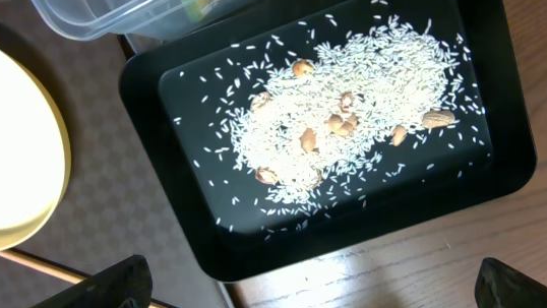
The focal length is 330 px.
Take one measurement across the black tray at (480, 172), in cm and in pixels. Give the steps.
Physical span ≈ 27.6 cm
Edges: (157, 171), (513, 55)
Span in pixels = √((513 - 157)² + (171 - 55)²) = 374 px
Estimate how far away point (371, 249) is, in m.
0.30
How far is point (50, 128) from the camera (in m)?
0.28
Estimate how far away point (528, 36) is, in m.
0.26
